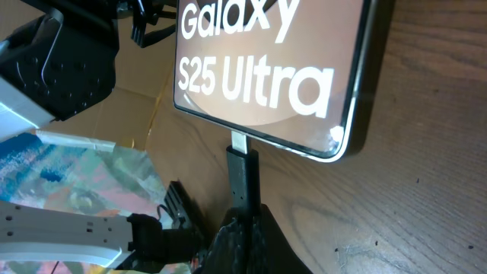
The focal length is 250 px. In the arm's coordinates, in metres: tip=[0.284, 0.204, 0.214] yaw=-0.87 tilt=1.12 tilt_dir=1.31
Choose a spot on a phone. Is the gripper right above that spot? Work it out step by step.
Phone: at (278, 63)
Spot straight below the gripper: (423, 234)
Error right in the image ≈ 0.048 m (measured parallel to the ground, though from here the point appears left of the landing spot)
Error up in the image ≈ 0.031 m
Image right, in the arm's axes = (cos(yaw), sin(yaw)) = (cos(-0.87), sin(-0.87)) = (0.645, -0.764)
Image up, in the arm's axes = (-sin(yaw), cos(yaw)) = (0.764, 0.645)
Move = error right × image right + error up × image up = 0.048 × (0.645, -0.764) + 0.031 × (0.764, 0.645) = (0.055, -0.017) m
New position = tip + move = (0.284, 0.204) + (0.055, -0.017) = (0.339, 0.187) m
Length of the move = √(0.055² + (-0.017)²) = 0.058 m
Lined up (within 0.02 m)? 0.058 ≥ 0.02, so no
